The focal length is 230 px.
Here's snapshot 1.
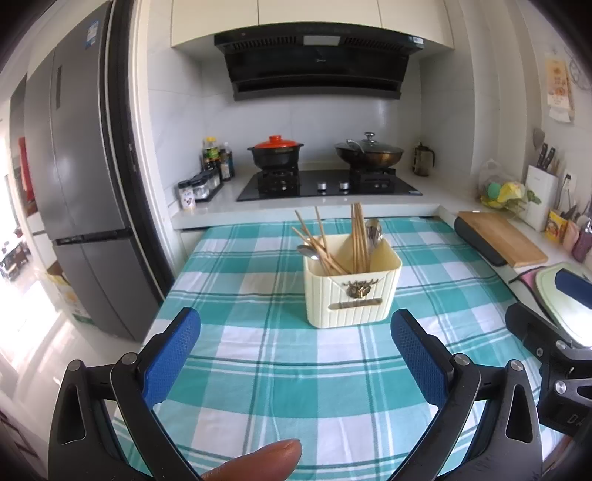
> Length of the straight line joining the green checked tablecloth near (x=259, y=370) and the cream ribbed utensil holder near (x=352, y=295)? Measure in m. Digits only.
0.197
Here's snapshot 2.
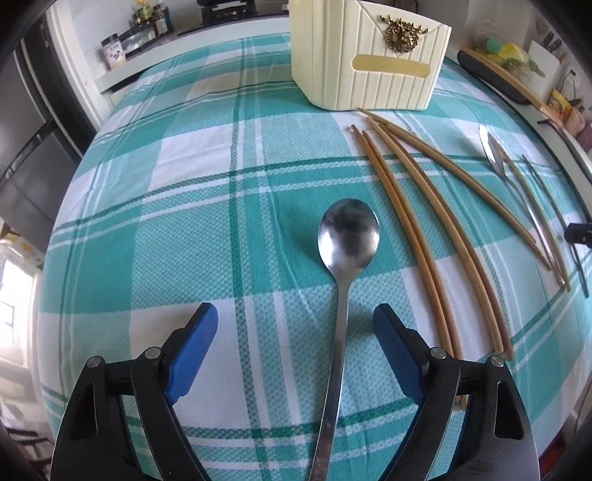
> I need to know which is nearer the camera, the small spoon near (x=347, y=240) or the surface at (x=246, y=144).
small spoon near (x=347, y=240)
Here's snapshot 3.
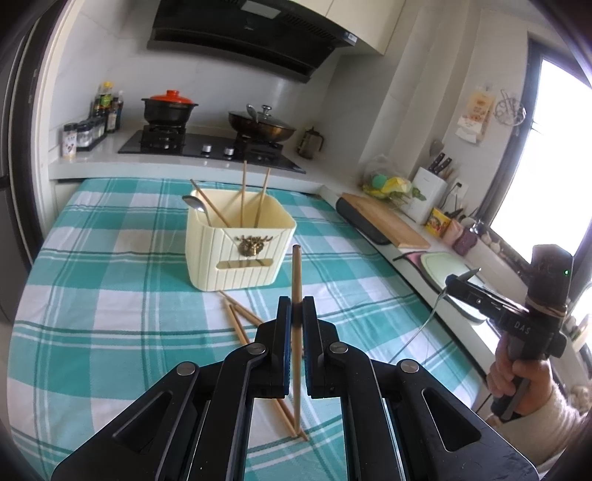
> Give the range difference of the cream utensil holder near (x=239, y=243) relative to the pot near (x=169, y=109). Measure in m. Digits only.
-0.332
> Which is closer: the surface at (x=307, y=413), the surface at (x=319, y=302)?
surface at (x=307, y=413)
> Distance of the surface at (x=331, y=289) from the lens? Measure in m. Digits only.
0.471
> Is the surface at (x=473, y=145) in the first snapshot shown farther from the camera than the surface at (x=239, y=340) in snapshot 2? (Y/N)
Y
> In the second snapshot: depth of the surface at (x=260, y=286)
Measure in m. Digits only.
0.128
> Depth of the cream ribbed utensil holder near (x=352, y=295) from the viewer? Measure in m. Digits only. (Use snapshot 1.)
0.356
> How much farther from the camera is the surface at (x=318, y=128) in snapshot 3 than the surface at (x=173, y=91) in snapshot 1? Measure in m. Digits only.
0.560
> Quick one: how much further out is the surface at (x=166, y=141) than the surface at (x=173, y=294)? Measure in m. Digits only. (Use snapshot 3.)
0.405
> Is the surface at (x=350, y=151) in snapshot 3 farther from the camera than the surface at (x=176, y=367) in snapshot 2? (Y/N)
Y
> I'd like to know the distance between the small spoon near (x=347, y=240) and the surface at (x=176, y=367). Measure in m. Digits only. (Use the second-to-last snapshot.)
0.104
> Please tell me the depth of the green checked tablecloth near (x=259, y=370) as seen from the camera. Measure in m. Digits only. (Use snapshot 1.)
0.333
